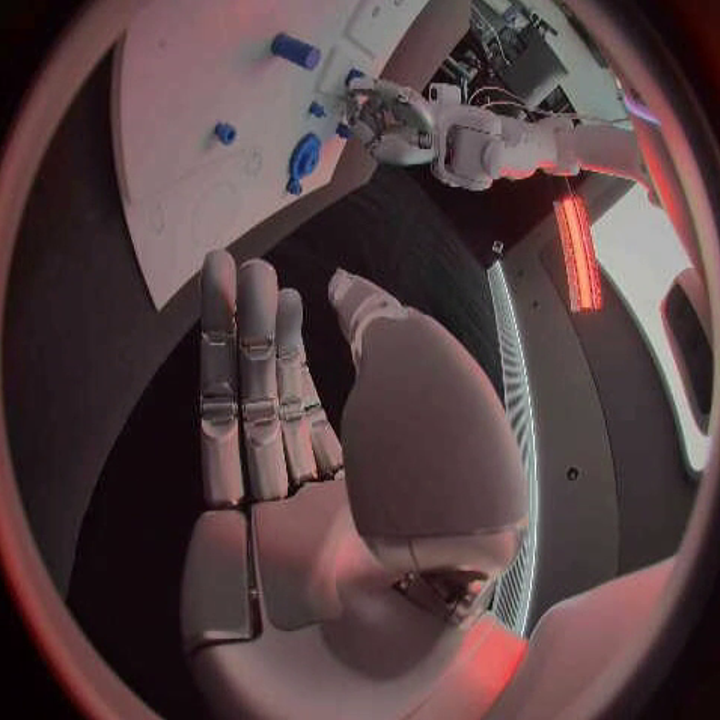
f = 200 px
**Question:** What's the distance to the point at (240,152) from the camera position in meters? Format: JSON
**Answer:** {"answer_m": 0.139}

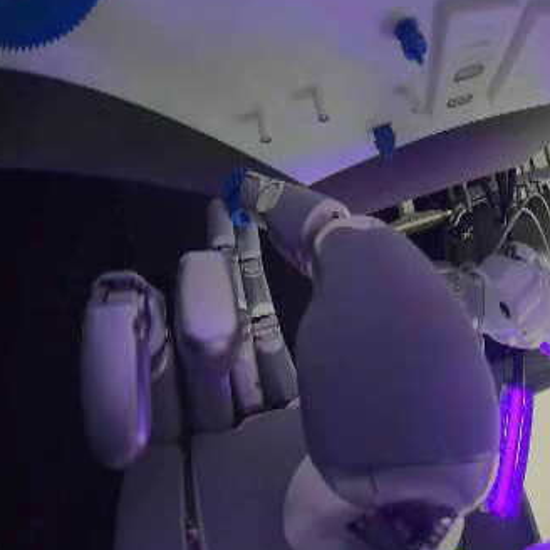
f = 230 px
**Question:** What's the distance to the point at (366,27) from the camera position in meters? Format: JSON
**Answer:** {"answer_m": 0.087}

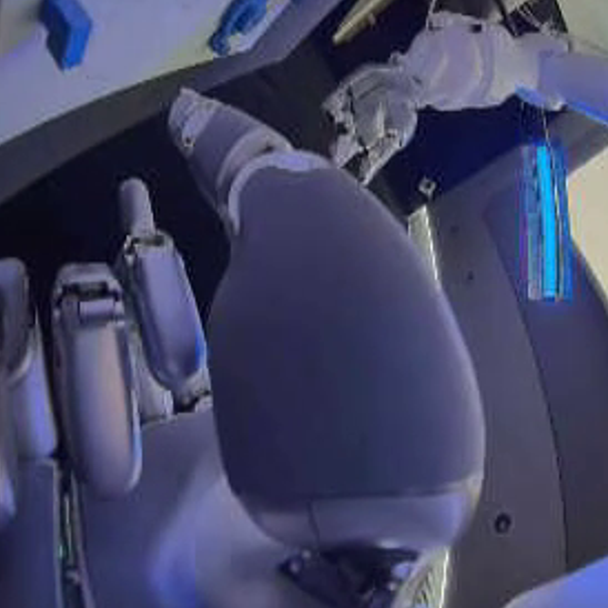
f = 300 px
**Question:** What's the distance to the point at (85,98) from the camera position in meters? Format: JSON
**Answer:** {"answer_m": 0.149}

